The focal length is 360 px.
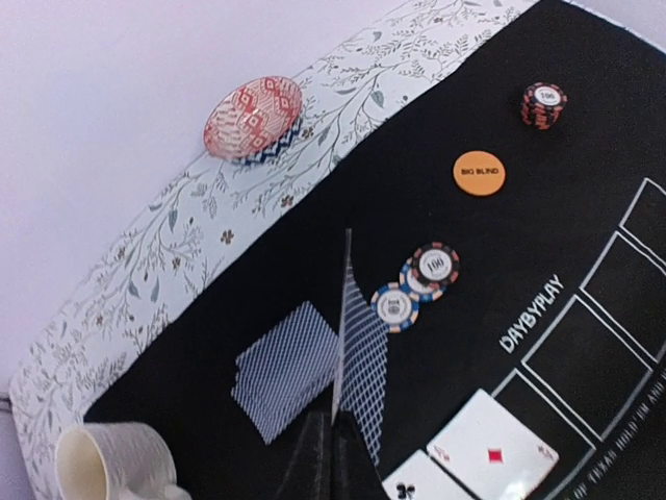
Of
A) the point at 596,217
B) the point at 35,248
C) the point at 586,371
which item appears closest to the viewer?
the point at 586,371

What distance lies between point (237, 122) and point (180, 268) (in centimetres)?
18.1

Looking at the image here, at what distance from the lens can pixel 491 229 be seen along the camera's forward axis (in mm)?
278

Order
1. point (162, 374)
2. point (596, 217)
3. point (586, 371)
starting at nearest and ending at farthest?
point (586, 371) → point (596, 217) → point (162, 374)

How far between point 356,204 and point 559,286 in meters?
0.19

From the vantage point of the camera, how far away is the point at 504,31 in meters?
0.36

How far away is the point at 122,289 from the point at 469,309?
387 mm

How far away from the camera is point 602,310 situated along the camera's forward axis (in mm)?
222

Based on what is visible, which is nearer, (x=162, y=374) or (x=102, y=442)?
(x=102, y=442)

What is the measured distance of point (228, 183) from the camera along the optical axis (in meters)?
0.39

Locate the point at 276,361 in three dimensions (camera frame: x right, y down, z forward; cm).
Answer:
(-4.5, 9.6, 28.2)

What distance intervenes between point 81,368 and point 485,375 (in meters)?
0.46

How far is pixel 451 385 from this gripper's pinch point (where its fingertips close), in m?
0.18

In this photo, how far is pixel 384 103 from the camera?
373mm

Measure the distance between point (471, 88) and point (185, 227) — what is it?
1.183 ft

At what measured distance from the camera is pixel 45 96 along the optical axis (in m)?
0.26

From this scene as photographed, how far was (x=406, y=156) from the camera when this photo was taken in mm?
331

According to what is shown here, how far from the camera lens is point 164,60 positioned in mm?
326

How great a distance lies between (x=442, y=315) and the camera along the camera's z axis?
265 mm

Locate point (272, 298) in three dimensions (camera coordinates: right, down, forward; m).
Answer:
(-0.052, 0.047, 0.314)

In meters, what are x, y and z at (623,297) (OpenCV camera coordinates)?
(0.239, 0.042, 0.218)

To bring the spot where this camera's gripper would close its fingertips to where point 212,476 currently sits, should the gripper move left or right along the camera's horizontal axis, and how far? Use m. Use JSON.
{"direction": "left", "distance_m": 0.106}

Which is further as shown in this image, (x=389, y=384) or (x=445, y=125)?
(x=445, y=125)

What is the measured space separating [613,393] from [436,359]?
0.15m

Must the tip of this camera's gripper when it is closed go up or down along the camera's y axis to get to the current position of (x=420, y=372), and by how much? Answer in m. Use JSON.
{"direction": "down", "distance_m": 0.044}

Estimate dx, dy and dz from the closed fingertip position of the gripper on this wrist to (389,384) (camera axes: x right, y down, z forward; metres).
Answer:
(0.045, 0.055, 0.162)

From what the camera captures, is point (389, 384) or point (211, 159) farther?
point (211, 159)
